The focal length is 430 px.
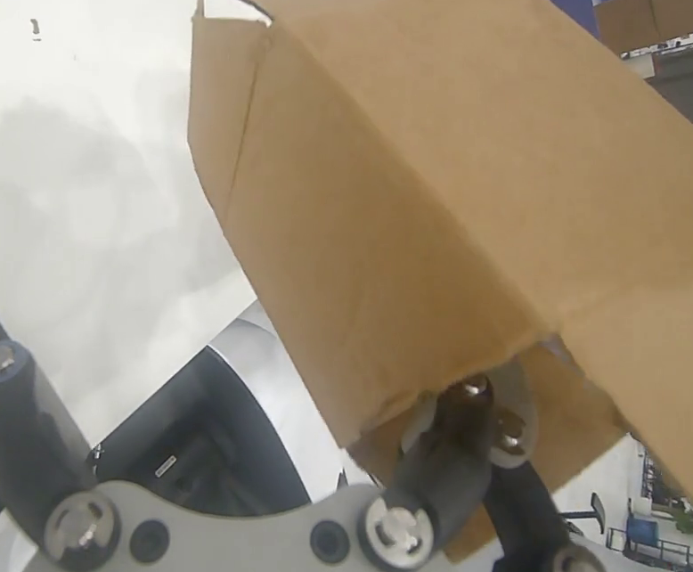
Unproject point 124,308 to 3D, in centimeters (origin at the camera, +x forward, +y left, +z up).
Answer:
(22.7, 12.6, -1.4)

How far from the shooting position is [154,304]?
0.802 ft

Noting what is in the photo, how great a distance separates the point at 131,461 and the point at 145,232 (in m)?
0.53

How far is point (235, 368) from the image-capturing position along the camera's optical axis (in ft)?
2.34

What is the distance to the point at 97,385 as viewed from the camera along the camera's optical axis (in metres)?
0.21

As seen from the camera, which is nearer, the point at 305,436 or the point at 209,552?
the point at 209,552

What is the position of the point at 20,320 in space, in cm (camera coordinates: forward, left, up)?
(18.0, 15.7, -1.9)

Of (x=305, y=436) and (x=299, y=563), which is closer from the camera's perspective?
(x=299, y=563)

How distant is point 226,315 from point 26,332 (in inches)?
5.23

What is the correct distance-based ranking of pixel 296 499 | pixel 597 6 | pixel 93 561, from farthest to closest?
pixel 296 499 → pixel 597 6 → pixel 93 561

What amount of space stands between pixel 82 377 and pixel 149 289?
6.2cm

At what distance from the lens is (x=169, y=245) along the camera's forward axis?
0.828ft

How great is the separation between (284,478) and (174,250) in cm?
66.2

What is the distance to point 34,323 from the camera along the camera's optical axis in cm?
18.5

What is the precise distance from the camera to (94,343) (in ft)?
0.70

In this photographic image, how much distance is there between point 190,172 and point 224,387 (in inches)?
21.17

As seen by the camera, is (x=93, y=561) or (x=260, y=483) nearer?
(x=93, y=561)

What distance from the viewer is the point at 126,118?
224 millimetres

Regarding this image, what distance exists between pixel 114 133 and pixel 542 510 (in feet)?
0.81

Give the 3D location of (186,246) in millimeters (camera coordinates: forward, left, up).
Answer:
(264, 102, 25)

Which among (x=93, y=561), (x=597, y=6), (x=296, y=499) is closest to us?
(x=93, y=561)

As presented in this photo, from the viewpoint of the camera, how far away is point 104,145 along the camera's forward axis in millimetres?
214

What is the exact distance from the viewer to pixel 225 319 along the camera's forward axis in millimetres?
293
